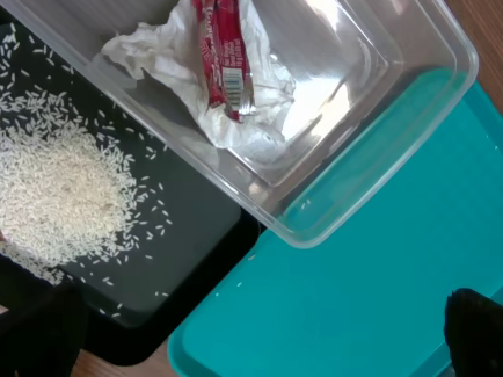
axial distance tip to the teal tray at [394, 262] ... 25.6 cm
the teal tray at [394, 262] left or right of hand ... right
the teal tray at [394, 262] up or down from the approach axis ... down
